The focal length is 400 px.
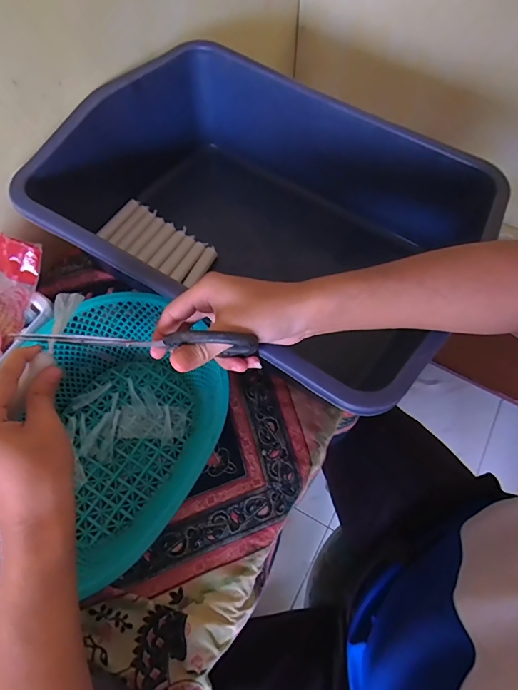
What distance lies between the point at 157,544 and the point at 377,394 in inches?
11.23

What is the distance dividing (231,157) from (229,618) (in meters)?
0.651

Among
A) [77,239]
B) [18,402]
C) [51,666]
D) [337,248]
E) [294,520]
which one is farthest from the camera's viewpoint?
[294,520]

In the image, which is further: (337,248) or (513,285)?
(337,248)

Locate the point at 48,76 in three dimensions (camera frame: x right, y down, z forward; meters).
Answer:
(-0.240, -0.305, 0.471)

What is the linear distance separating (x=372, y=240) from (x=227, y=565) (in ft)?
1.604

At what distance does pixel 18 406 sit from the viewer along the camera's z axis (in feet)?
1.023

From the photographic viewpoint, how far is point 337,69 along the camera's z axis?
101.5 centimetres

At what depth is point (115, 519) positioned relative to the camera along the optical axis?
44.2cm

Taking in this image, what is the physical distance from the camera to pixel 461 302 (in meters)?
0.327

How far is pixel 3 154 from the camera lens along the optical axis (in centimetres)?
46.4

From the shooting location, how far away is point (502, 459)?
1.171 metres

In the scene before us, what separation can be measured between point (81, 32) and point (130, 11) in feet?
0.297

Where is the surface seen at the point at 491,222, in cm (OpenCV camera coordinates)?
(29.0, -15.3, 50.2)

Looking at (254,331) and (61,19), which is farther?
(61,19)

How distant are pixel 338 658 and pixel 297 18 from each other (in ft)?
4.081

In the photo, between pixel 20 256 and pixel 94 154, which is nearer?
pixel 20 256

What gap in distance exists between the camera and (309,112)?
0.560m

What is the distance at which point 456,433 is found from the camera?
121.9cm

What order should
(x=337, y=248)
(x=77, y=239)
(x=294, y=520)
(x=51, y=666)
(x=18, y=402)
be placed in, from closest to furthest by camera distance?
(x=51, y=666)
(x=18, y=402)
(x=77, y=239)
(x=337, y=248)
(x=294, y=520)

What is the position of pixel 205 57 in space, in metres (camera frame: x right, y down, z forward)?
(-0.076, -0.413, 0.591)

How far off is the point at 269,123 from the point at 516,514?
1.897 ft

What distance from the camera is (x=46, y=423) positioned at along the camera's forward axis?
0.999 ft
